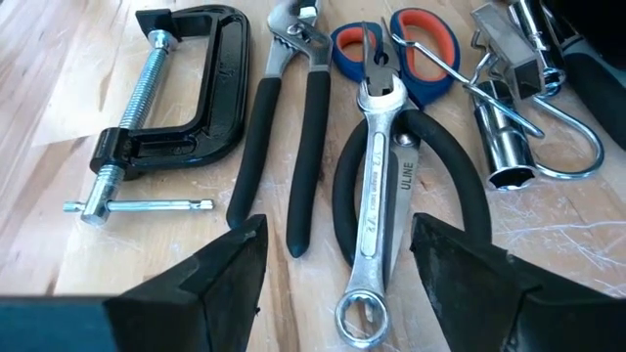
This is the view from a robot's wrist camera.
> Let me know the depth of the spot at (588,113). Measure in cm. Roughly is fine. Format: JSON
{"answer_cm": 17}
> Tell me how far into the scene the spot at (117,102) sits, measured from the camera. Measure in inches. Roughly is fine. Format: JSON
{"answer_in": 9}
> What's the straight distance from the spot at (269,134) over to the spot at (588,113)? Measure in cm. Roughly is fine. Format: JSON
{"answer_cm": 18}
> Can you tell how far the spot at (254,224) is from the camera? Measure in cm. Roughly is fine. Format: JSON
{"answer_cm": 9}
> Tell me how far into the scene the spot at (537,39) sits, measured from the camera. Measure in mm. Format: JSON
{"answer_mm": 182}
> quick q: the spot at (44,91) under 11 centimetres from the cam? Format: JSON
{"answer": false}
